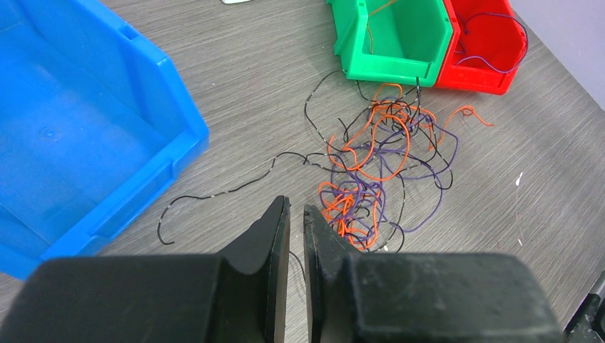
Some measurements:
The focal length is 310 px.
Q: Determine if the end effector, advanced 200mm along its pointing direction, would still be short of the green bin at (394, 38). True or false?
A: True.
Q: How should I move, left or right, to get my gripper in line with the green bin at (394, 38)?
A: Right, judging by the image.
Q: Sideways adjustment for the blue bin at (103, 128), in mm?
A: Maybe 181mm left.
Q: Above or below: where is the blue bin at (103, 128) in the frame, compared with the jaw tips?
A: In the frame, the blue bin at (103, 128) is above the jaw tips.
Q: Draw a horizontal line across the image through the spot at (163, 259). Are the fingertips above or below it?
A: The fingertips appear above the spot at (163, 259) in the image.
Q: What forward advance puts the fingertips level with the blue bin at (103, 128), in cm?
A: 13.2cm from the fingertips.
